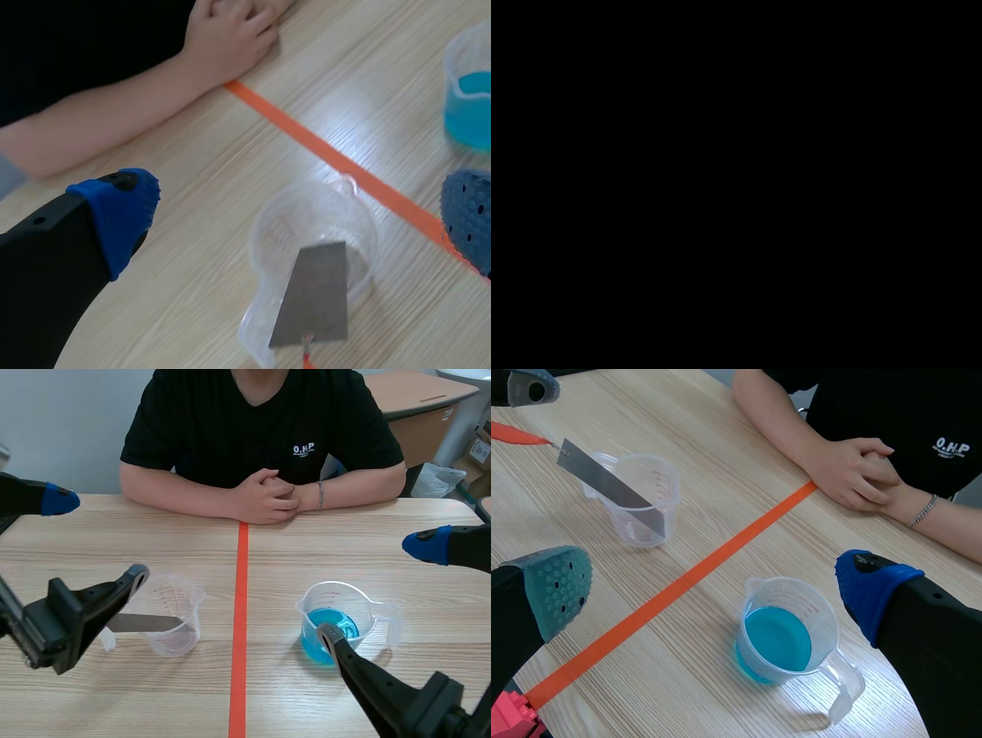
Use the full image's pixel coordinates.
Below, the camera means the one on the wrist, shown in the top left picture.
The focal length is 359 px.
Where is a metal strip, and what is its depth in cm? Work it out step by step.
Location: (315, 300)
Edge pixels: (283, 295), (346, 294)
Apparent size = √((346 − 283)² + (295 − 294)²) = 63 px
Real size ≈ 4.4 cm
Distance = focal length × real size ÷ apparent size = 359 × 4.4 ÷ 63 = 25.1 cm
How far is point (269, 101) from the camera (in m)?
0.46
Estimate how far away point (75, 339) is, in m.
0.35
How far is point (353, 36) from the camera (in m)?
0.49
